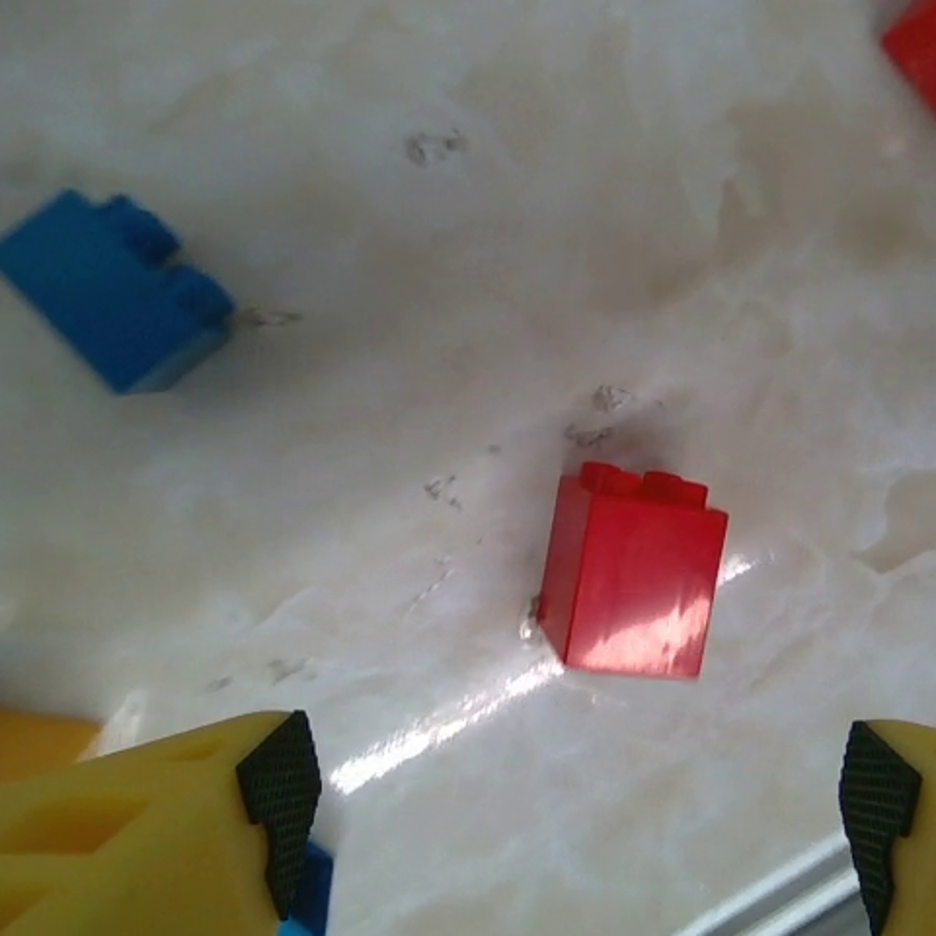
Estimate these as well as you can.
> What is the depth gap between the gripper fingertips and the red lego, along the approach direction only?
about 2.7 inches
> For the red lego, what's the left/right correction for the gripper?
right 0.4 inches
